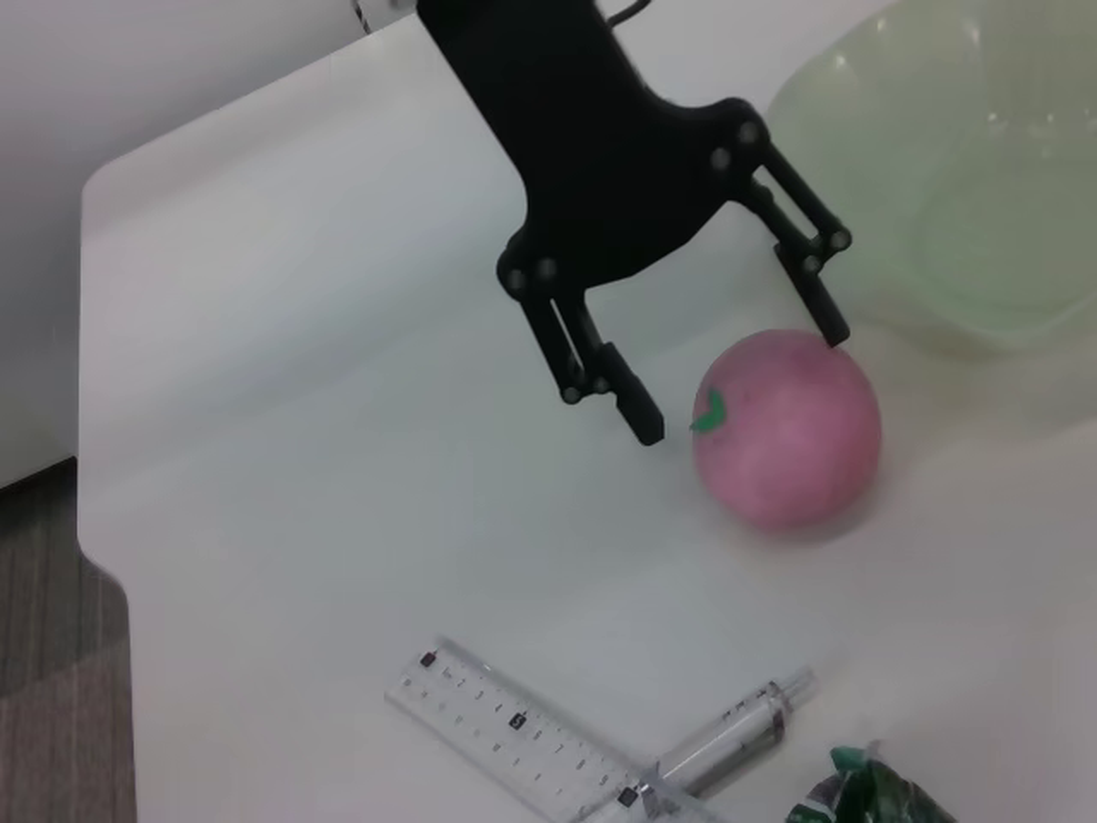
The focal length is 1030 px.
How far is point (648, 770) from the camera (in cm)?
31.6
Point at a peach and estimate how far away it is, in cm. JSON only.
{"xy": [792, 432], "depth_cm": 32.9}
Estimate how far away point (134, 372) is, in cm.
56.4
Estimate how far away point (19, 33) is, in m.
0.70
